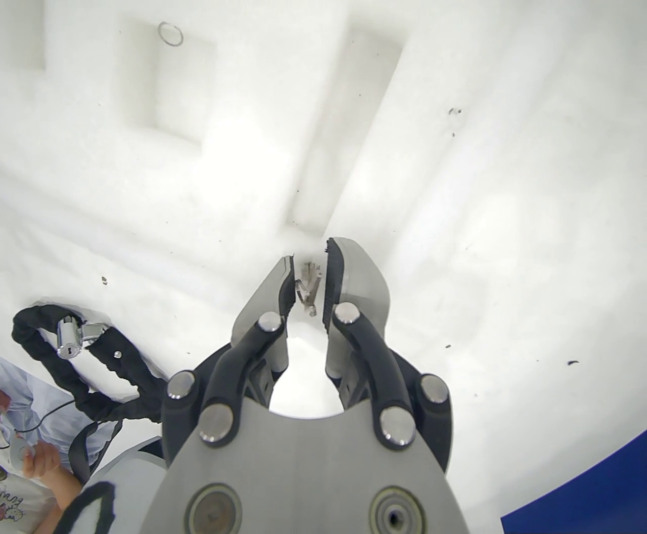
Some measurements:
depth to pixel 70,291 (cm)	24.4
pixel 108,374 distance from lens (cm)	30.6
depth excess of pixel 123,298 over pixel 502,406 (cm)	3.5
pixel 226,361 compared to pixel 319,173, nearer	pixel 226,361
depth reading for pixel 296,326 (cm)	20.3
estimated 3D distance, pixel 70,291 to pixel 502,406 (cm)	43.8
